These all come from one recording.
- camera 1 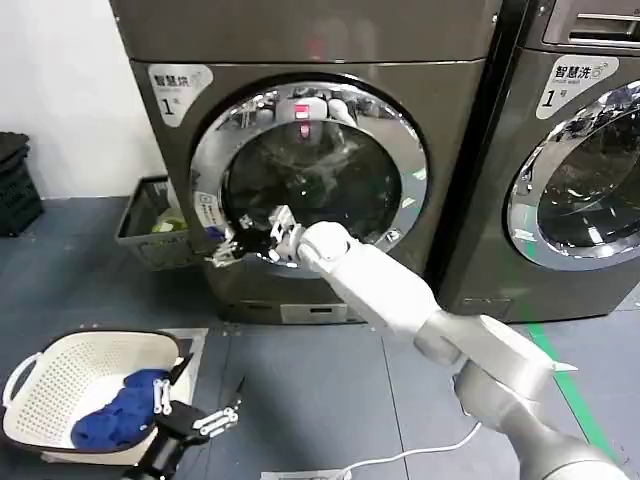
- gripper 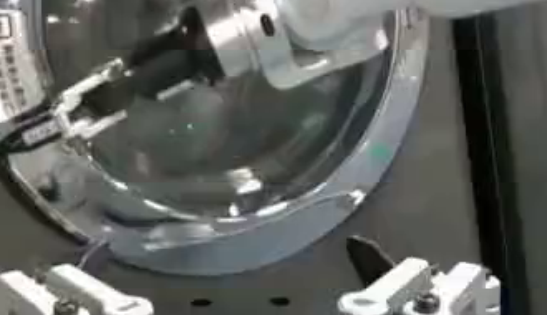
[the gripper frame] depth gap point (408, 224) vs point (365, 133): 11 centimetres
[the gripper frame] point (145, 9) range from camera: 57 centimetres
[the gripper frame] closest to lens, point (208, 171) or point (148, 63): point (148, 63)
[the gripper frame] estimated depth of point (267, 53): 42 centimetres
